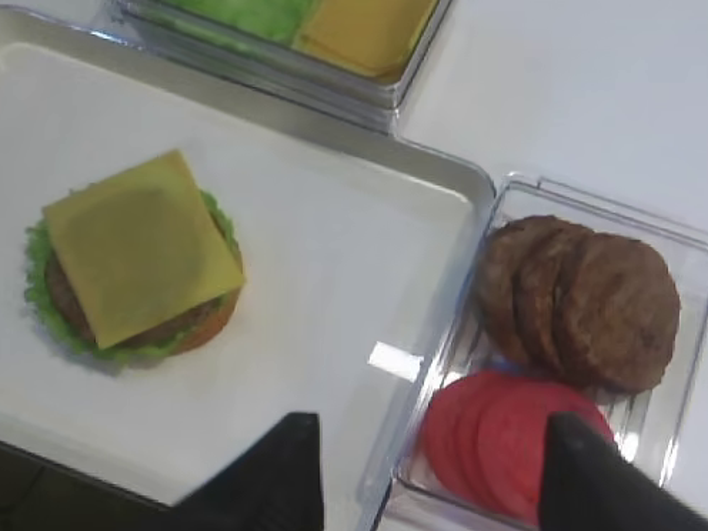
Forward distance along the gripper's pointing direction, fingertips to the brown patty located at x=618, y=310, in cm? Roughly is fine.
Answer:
26
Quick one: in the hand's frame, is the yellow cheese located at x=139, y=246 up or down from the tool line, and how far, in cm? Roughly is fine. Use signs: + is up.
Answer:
-3
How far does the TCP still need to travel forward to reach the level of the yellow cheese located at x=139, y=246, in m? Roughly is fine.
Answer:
0.27
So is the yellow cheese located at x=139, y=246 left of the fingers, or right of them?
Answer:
left
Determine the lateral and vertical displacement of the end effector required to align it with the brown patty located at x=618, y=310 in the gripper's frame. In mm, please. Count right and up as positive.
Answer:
+104, -70
